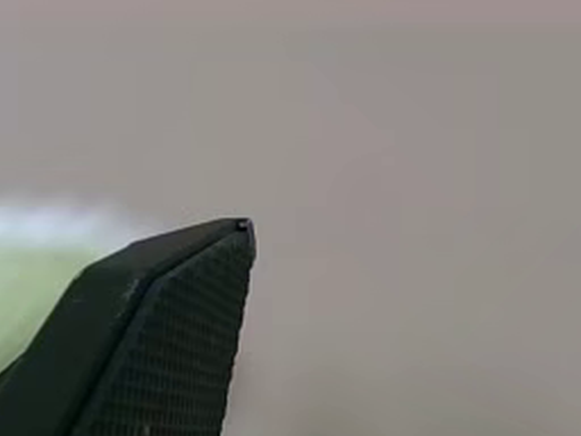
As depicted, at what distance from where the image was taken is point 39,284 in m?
0.185

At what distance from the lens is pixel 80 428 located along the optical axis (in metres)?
0.066

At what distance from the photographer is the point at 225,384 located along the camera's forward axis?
0.098m

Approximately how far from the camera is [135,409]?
0.239 ft
